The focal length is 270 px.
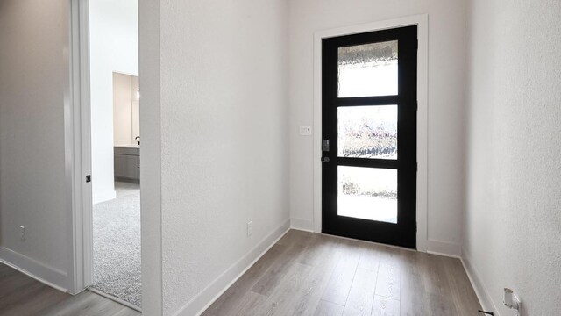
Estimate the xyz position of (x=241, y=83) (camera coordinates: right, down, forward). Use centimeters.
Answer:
(-33, -63, 226)

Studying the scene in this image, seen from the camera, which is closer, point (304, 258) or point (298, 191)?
point (304, 258)

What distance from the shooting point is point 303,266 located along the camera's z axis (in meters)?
2.38

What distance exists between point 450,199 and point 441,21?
1694 mm

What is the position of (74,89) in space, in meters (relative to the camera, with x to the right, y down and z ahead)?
(-1.50, -0.49, 1.94)

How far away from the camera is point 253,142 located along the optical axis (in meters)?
2.49

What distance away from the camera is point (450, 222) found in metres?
2.57

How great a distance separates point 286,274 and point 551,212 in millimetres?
1756

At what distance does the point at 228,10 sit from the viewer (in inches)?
79.9

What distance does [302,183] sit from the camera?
10.6 ft

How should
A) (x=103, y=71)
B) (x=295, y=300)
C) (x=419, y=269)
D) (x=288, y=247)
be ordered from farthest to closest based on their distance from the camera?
(x=103, y=71), (x=288, y=247), (x=419, y=269), (x=295, y=300)

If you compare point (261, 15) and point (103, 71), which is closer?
point (261, 15)

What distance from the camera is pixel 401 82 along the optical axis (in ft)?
8.87

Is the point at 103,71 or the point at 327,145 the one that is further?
the point at 103,71

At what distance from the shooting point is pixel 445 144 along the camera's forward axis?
8.36 feet

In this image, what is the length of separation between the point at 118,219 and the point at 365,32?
156 inches

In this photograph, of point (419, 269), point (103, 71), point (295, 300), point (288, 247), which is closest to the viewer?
point (295, 300)

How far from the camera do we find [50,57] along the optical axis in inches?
79.5

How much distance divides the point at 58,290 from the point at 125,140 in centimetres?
572

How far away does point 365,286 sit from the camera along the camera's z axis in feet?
6.75

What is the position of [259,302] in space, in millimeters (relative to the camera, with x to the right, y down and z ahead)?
(-145, 1018, 1878)

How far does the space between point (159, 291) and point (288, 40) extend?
9.35 ft

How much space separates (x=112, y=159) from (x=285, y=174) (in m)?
3.70
